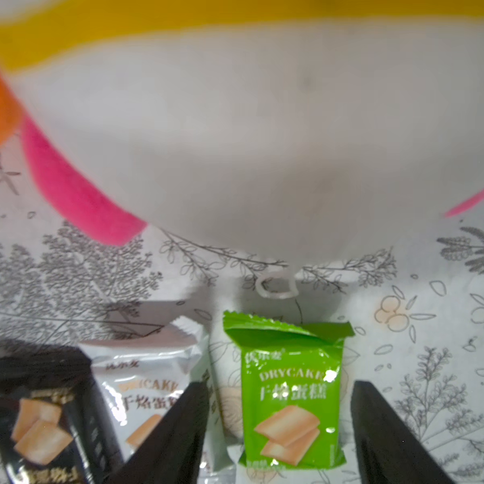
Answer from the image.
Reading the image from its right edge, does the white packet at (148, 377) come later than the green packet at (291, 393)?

Yes

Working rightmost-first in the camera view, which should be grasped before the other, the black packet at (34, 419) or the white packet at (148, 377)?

The white packet

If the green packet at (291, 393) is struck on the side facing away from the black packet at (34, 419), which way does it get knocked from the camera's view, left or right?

Left

